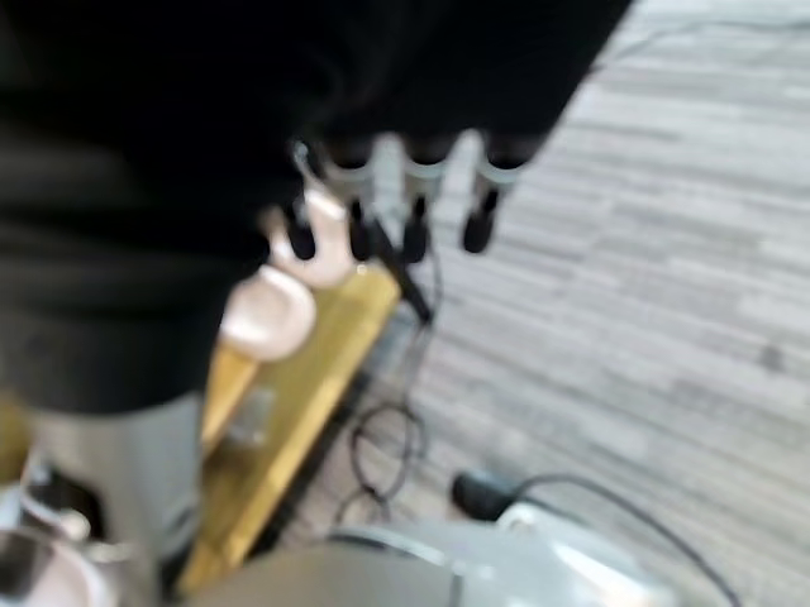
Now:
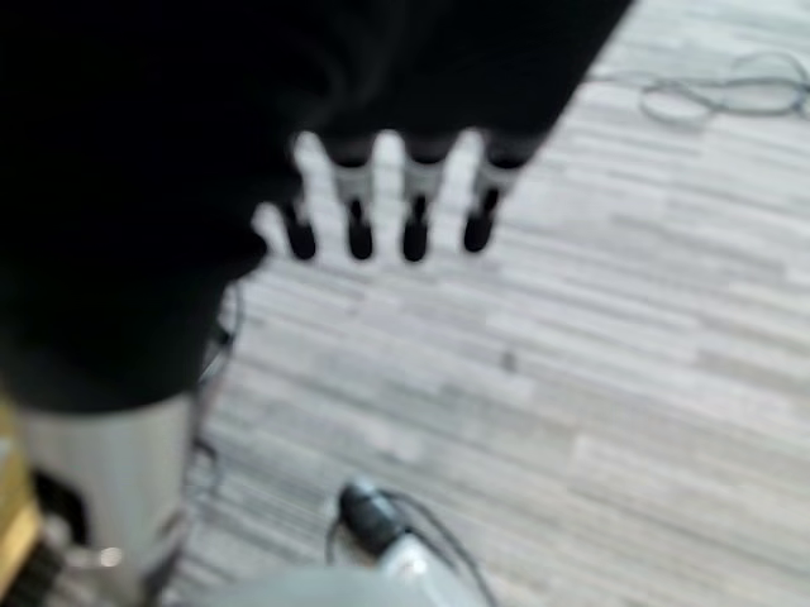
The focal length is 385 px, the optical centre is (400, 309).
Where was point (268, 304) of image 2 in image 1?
[466, 283]
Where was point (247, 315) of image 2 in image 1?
[445, 294]
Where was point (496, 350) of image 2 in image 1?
[753, 344]
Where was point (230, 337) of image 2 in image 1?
[431, 314]
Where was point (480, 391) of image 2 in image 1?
[728, 392]
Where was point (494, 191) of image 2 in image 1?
on the gripper
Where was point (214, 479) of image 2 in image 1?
[421, 446]
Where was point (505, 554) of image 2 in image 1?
[760, 584]
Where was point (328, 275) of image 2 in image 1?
[531, 253]
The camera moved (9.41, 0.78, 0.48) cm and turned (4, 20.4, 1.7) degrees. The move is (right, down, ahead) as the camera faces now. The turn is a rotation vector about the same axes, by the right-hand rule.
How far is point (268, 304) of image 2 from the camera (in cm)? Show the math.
Match in image 1: (466, 283)
Lens distortion: small
With the camera's turn undone = (466, 283) rotated by (-4, -20.4, -1.7) degrees = (327, 310)
Shift in x = 327 - 268 = 59 px
Pixels from centre = 327 - 400 = -73 px
Depth = (focal length * move right - pixels from centre * move ahead) / shift = (385 * 9.41 - (-73) * 0.48) / 59 = (3622.85 - (-35.04)) / 59 = 3657.89 / 59 = 62.0 cm
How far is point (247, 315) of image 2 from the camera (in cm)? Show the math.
Match in image 1: (445, 294)
Lens distortion: small
With the camera's turn undone = (445, 294) rotated by (-4, -20.4, -1.7) degrees = (306, 322)
Shift in x = 306 - 247 = 59 px
Pixels from centre = 306 - 400 = -94 px
Depth = (focal length * move right - pixels from centre * move ahead) / shift = (385 * 9.41 - (-94) * 0.48) / 59 = (3622.85 - (-45.12)) / 59 = 3667.97 / 59 = 62.2 cm
